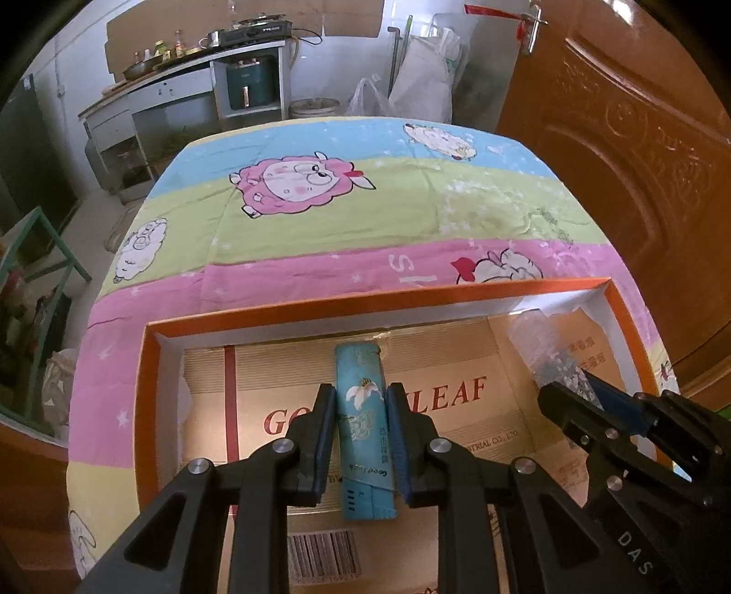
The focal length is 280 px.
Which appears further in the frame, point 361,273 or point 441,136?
point 441,136

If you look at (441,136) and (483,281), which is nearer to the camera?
(483,281)

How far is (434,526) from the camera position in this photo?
0.324 feet

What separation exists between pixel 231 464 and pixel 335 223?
16.9 cm

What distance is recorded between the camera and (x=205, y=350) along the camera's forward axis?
0.441 ft

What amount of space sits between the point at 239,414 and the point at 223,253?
0.11 metres

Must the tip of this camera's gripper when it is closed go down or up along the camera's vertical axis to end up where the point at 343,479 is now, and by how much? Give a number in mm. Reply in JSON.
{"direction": "down", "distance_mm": 29}

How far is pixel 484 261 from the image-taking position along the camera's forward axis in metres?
0.19

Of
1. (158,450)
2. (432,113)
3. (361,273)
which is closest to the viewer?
(158,450)

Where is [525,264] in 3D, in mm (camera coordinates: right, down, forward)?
(127, -43, 190)

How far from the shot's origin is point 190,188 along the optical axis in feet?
0.72

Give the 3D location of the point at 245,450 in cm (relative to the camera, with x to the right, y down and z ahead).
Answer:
(-5.5, 6.1, 11.3)

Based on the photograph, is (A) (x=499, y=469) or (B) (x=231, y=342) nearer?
(A) (x=499, y=469)

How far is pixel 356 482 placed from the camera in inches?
3.81

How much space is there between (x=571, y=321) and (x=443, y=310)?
0.351ft

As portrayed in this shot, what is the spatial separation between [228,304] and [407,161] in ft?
0.73

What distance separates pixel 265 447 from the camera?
0.08 metres

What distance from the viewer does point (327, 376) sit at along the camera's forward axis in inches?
5.26

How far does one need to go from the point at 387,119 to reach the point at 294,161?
6.94 inches

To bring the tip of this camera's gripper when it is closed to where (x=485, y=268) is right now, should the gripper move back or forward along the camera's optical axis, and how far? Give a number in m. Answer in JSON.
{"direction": "forward", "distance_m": 0.051}

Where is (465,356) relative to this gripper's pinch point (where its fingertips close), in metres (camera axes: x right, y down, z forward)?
(0.056, -0.015, 0.013)

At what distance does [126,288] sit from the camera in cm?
15.5

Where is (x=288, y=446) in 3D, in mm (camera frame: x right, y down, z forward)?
(-22, 38, 77)

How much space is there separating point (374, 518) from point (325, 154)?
0.30 metres

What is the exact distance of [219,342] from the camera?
0.432 feet

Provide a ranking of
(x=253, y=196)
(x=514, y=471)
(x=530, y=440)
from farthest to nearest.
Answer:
(x=253, y=196), (x=530, y=440), (x=514, y=471)

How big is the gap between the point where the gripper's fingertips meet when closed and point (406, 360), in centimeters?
2.9
